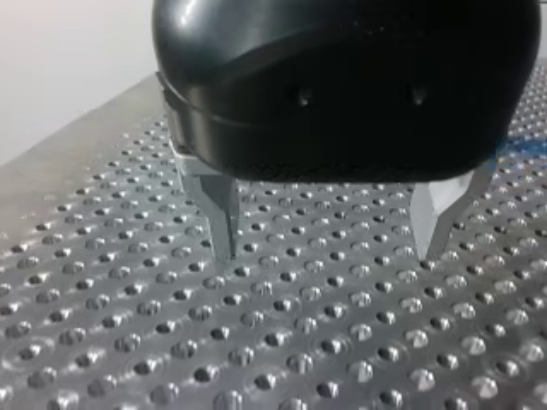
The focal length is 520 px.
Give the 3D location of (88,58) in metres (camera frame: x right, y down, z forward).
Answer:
(-0.424, -0.334, 1.220)

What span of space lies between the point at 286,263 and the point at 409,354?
6.9cm

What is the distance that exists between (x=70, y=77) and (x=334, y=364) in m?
1.24

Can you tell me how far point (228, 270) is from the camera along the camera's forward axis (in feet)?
0.73

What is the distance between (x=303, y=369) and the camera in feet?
0.56

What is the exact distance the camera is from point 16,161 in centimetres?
32.1

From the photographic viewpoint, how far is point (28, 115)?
1.32m

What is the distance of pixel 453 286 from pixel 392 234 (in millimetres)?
43

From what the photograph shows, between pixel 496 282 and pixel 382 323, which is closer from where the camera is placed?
pixel 382 323

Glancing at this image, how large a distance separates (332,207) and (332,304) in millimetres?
84

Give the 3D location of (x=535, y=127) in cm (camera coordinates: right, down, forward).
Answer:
(20.8, -6.2, 40.9)

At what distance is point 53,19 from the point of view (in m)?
1.19

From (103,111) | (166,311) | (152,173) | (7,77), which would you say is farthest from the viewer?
(7,77)

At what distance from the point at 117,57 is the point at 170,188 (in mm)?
1015

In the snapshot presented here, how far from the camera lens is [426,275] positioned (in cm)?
22.1

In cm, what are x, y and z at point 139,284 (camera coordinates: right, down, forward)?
(-5.4, 3.2, 21.1)

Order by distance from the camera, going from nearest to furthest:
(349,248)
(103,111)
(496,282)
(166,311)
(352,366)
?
(352,366) → (166,311) → (496,282) → (349,248) → (103,111)

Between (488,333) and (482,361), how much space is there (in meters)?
0.02

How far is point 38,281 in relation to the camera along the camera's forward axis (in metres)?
0.22

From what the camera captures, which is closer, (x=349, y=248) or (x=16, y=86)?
(x=349, y=248)

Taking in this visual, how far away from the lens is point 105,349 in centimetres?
17.8

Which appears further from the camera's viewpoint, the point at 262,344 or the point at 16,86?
the point at 16,86

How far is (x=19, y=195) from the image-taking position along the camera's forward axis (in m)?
0.28
